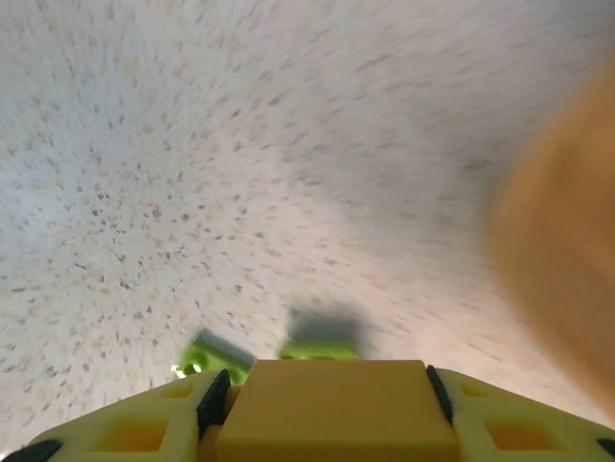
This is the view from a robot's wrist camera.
**Question:** Does the point at (116, 275) appear deeper in the image than the yellow brick at (338, 439)?
(A) Yes
(B) No
**Answer:** (A) Yes

**Question:** Along the camera's optical axis, how much farther is the point at (43, 3) than the point at (510, 241)?
(A) 3 centimetres
(B) 5 centimetres
(C) 2 centimetres
**Answer:** (A) 3 centimetres

**Question:** i need the depth for the point at (522, 33)
(A) 12 centimetres
(B) 18 centimetres
(C) 6 centimetres
(D) 8 centimetres
**Answer:** (B) 18 centimetres

**Question:** I'm trying to tell which is farther from the camera, the point at (479, 70) or the point at (568, 416).
(A) the point at (479, 70)
(B) the point at (568, 416)
**Answer:** (A) the point at (479, 70)

**Question:** Give me the depth of the point at (401, 96).
(A) 19 centimetres
(B) 10 centimetres
**Answer:** (A) 19 centimetres

